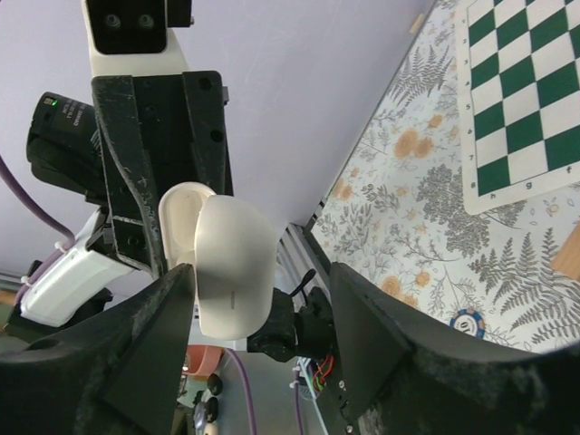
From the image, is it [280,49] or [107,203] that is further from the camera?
[280,49]

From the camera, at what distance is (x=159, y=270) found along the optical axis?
0.167m

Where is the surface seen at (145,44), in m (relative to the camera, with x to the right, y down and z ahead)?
(-0.085, -0.101, 0.224)

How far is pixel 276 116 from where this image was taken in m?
0.740

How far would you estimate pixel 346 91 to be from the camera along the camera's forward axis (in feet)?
2.473

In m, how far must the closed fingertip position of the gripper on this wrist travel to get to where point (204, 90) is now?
0.124

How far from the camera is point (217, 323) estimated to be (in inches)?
5.94

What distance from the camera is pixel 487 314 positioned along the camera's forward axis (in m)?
0.403

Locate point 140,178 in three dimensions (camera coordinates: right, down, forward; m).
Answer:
(-0.072, -0.019, 0.185)

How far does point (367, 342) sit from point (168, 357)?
54mm

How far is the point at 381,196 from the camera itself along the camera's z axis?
0.607 m

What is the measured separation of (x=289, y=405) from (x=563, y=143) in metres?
0.529

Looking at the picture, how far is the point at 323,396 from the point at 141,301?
0.538 meters

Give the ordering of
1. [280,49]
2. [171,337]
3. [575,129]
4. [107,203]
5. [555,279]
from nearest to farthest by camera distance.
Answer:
[171,337], [107,203], [555,279], [575,129], [280,49]

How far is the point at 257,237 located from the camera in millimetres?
135

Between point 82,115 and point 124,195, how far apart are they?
106 millimetres

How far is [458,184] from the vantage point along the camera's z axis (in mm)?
485

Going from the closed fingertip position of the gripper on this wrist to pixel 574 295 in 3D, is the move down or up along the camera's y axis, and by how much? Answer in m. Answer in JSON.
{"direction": "down", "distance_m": 0.046}

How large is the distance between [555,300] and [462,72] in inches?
12.59

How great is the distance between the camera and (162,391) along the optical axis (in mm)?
101

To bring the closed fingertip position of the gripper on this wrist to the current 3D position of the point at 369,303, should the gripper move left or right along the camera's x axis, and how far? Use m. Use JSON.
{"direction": "right", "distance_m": 0.031}

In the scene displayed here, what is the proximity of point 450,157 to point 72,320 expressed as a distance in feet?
1.697

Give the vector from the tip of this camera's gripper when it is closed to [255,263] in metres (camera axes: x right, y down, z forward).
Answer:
(-0.001, -0.004, -0.011)

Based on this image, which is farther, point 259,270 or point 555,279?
point 555,279

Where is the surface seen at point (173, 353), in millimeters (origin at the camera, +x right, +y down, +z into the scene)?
(-34, 40, 112)

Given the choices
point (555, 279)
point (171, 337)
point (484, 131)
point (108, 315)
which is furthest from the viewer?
point (484, 131)

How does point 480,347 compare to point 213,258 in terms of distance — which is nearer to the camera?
point 480,347
